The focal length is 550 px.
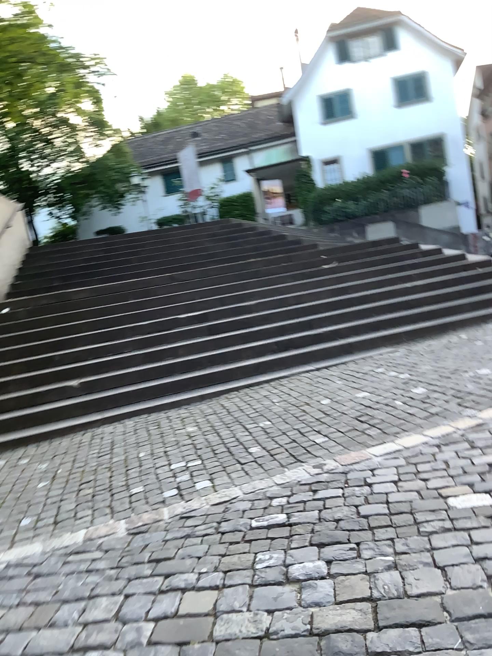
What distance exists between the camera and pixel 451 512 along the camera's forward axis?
253 cm

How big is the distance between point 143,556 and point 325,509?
947 mm

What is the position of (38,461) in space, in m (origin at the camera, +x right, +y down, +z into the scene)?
(-1.74, 1.18, 4.61)

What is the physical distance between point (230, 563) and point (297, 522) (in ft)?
1.41

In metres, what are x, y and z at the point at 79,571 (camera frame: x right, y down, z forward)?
(-0.82, 1.24, 2.71)

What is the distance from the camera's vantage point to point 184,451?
418cm

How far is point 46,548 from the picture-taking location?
3.04m

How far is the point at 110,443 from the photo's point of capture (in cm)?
470

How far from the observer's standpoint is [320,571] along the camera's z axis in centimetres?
227

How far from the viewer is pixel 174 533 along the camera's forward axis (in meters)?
2.91

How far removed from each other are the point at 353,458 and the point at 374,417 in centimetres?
77

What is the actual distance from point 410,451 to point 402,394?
1.21 m

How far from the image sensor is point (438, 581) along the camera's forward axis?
2.05 m

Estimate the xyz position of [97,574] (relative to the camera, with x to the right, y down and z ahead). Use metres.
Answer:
(-0.72, 1.23, 2.65)

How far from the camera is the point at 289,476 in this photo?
3.36 meters

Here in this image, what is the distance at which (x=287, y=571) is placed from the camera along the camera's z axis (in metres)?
2.32
